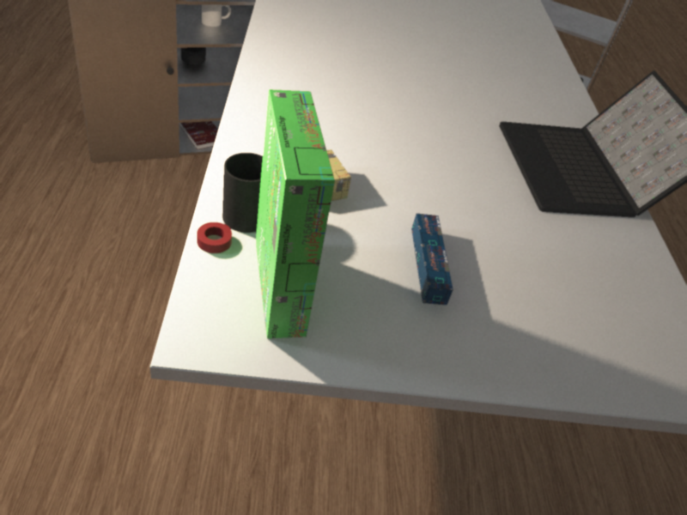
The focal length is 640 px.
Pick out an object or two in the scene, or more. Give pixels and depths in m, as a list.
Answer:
- mug [241,191]: 1.029 m
- box [292,211]: 0.771 m

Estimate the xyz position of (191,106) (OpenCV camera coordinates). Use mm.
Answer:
(-633, -626, 2660)

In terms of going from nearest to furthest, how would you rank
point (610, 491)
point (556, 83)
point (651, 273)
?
1. point (651, 273)
2. point (556, 83)
3. point (610, 491)

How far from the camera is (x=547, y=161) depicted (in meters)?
1.382

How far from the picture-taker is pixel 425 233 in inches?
43.44

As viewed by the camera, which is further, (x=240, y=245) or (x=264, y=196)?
(x=240, y=245)

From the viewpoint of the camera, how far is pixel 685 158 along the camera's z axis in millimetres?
1262

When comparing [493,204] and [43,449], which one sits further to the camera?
[43,449]

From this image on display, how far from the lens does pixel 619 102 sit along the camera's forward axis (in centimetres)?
145.7

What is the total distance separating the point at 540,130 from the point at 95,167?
1805 millimetres

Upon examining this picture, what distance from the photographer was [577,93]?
5.463 feet

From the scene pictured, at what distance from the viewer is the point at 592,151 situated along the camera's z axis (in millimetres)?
1443

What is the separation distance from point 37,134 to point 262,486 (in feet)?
5.903

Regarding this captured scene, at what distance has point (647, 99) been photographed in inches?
55.12

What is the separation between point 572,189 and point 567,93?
45.8cm

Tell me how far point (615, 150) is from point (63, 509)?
1.567 m

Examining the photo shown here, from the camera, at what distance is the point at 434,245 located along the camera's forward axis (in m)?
1.083

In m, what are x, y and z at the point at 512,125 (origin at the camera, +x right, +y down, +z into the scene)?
(0.387, -0.303, 1.470)
